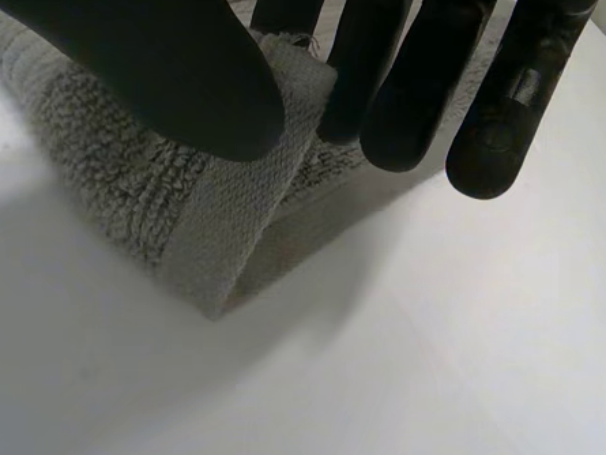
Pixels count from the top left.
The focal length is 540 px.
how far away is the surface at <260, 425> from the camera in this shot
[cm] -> 13.9 centimetres
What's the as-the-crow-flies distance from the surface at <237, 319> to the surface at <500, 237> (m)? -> 0.133 metres
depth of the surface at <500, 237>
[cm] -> 22.8 centimetres
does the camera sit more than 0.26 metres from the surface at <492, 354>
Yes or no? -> no
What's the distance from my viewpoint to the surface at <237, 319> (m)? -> 0.146 metres
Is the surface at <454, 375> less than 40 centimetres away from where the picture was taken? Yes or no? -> yes
